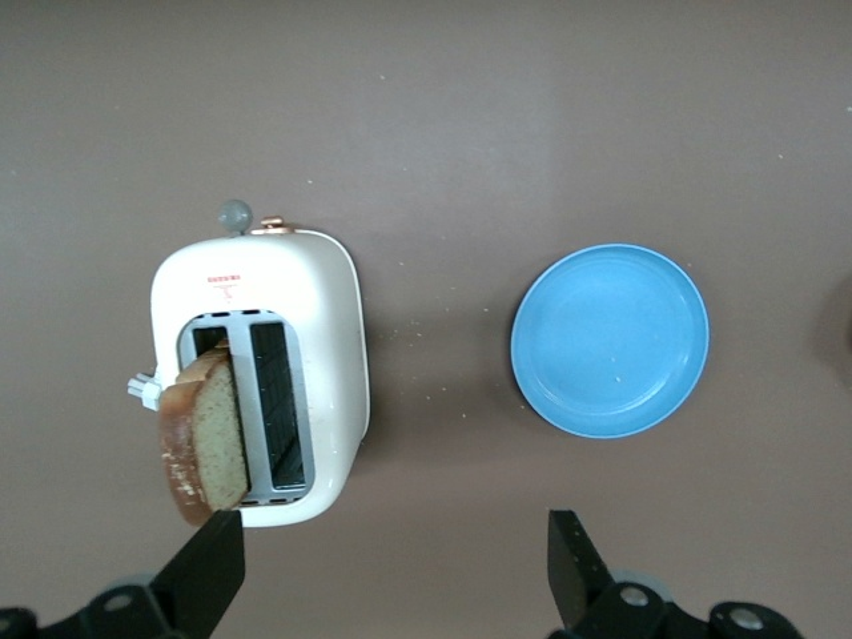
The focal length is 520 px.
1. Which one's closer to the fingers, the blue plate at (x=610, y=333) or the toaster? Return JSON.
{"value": "toaster"}
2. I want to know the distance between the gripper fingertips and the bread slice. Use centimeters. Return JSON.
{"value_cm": 21.0}
